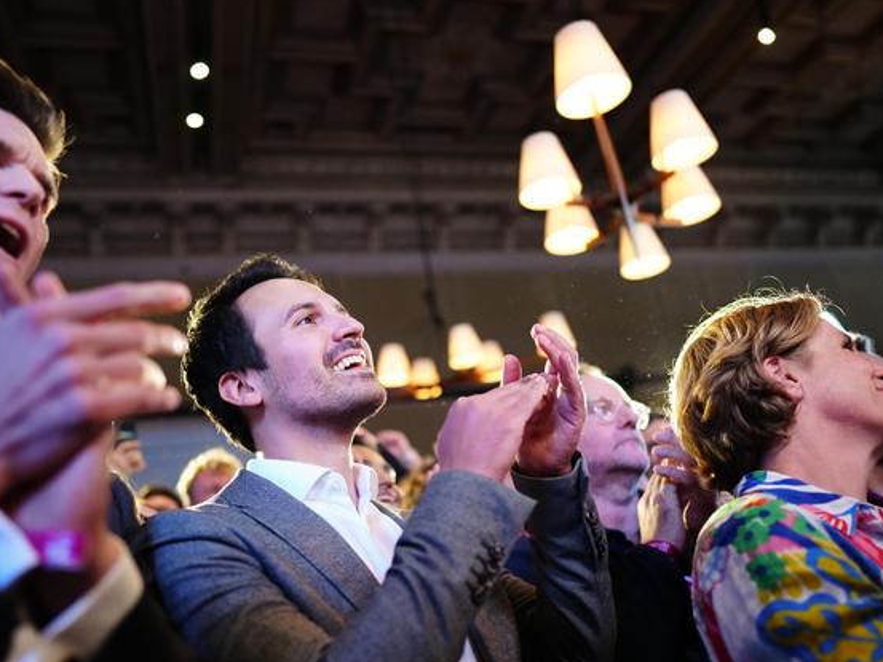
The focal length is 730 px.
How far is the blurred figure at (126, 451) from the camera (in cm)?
301.6
